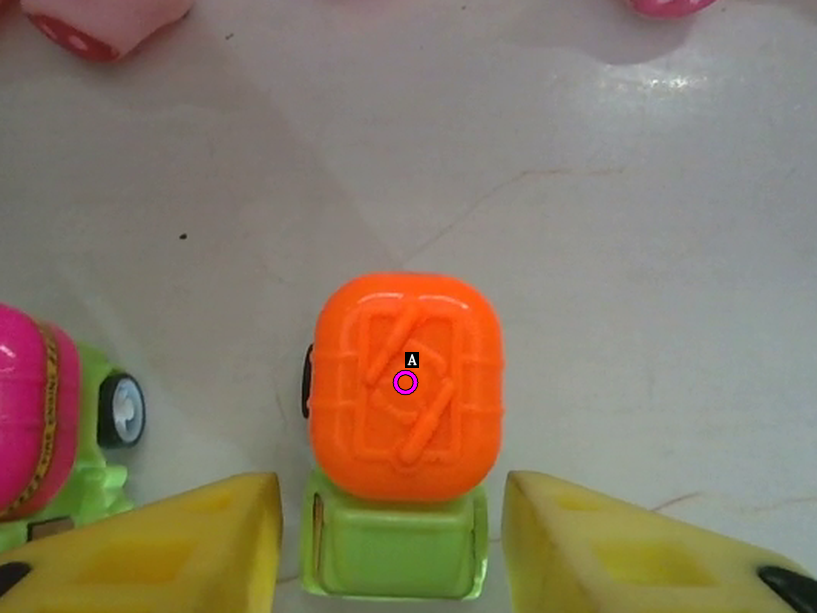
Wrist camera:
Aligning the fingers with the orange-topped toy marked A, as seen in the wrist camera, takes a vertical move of 1.1 inches up.
